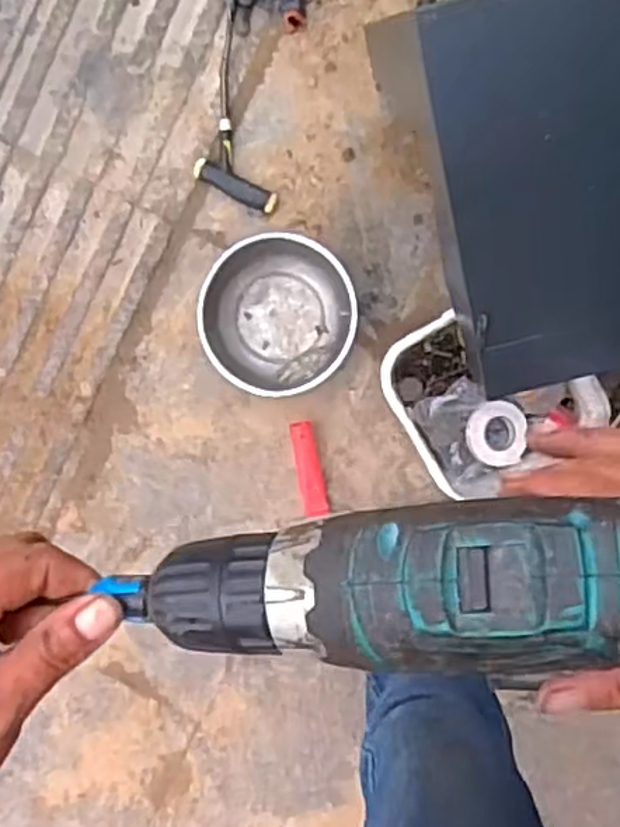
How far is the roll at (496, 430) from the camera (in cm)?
103.6
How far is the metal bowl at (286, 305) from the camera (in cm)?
110.8
